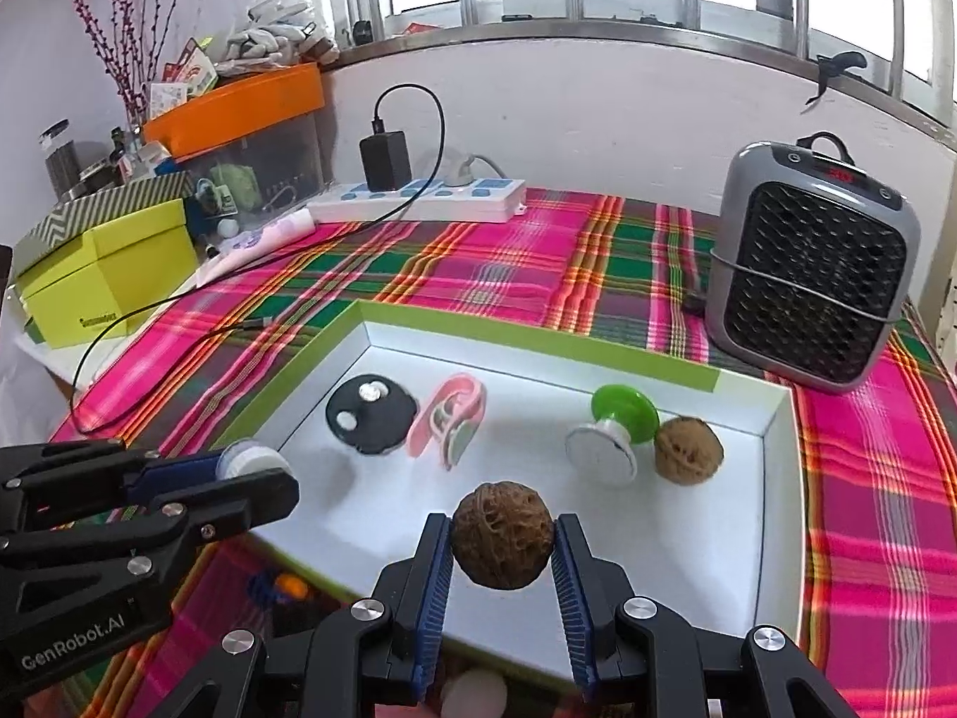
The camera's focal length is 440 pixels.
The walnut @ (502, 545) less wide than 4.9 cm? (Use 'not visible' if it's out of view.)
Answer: yep
